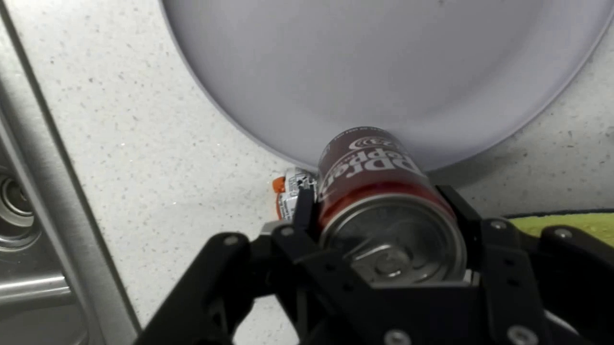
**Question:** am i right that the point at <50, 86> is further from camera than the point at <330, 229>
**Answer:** yep

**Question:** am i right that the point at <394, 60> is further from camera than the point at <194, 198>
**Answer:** nope

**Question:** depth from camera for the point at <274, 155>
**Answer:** Roughly 24.9 centimetres from the viewpoint.

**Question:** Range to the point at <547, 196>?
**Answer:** Somewhere near 24.9 centimetres.

